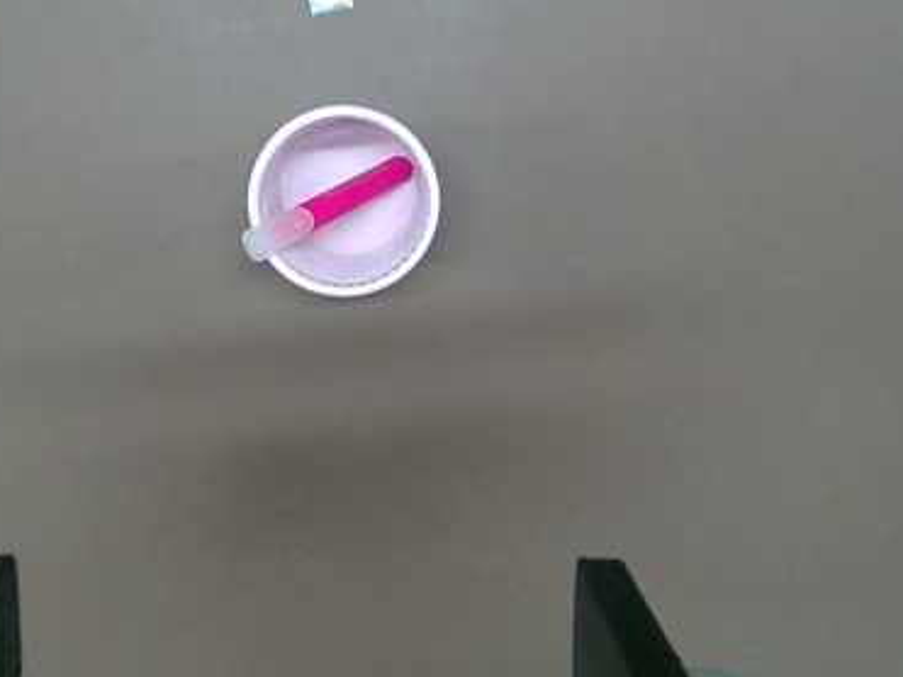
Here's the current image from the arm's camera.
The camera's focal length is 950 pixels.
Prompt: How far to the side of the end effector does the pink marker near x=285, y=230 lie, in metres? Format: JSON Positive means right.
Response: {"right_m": -0.026}

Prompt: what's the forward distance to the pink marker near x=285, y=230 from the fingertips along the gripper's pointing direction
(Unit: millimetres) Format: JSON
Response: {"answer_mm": 295}

